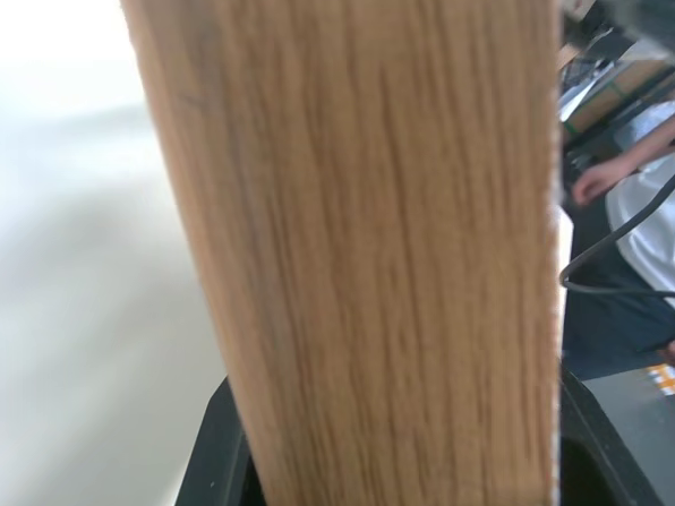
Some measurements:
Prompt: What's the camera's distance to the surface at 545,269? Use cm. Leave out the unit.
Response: 5.4

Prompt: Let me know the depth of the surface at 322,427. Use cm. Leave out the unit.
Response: 5.6

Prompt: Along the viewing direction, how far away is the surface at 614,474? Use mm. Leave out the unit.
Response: 60

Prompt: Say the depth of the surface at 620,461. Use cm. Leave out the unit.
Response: 6.2

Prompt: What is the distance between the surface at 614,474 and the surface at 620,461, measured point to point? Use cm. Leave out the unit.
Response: 0.3

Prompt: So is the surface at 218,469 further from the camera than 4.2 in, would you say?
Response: no

